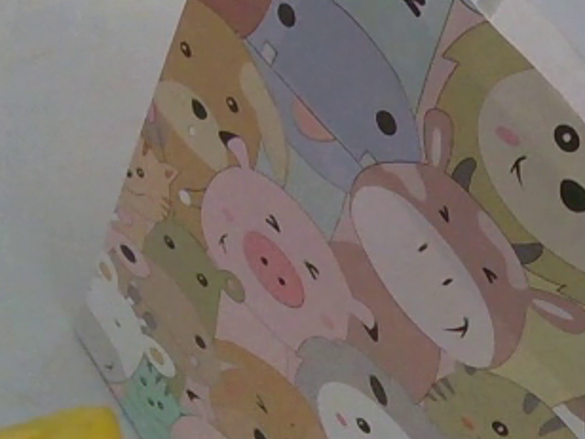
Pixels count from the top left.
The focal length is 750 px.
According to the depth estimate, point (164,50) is 48 centimeters from the camera.
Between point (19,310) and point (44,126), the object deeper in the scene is point (44,126).
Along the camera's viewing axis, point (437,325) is 18 centimeters out.
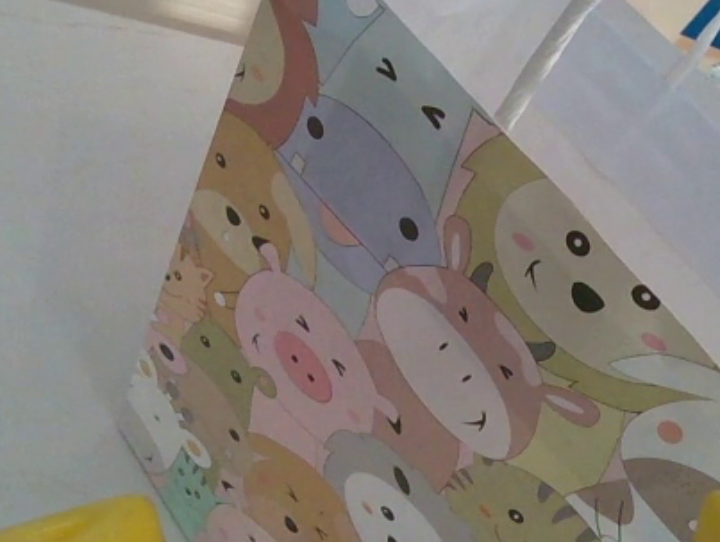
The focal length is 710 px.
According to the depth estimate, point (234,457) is 27 centimeters from the camera.
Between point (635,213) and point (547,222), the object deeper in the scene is point (635,213).
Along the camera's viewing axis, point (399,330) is 18 centimeters out.
